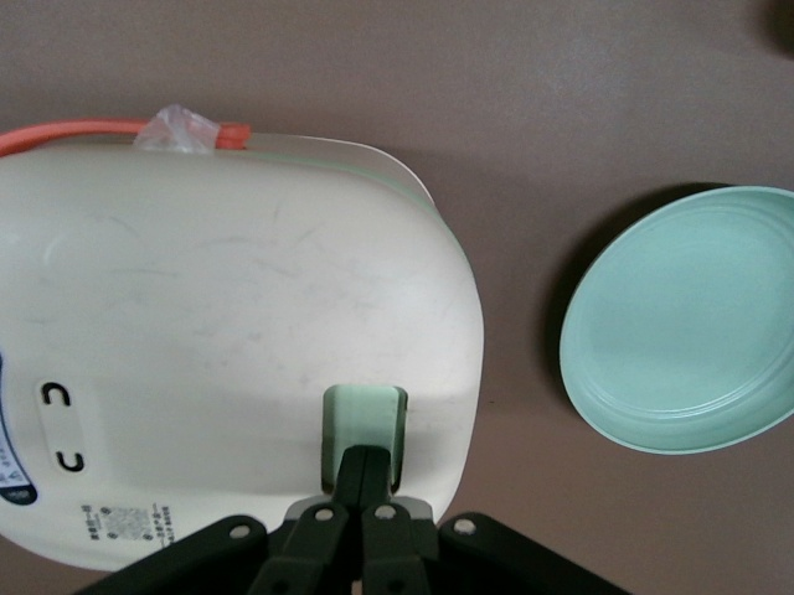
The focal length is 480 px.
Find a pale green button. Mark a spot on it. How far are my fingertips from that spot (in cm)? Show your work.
Where the fingertips would meet: at (372, 462), depth ≈ 15.5 cm
Pale green button: at (364, 415), depth ≈ 14.8 cm
Ahead = object depth - fingertip depth = 14.8 - 15.5 = -0.7 cm
Right of the fingertips ≈ -0.2 cm
Down from the fingertips ≈ -1.7 cm
Total distance = √(ahead² + right² + down²) = √((-0.7)² + (-0.2)² + (-1.7)²) = 1.8 cm
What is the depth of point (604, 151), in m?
0.297
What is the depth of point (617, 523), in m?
0.416
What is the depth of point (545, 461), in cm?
38.9
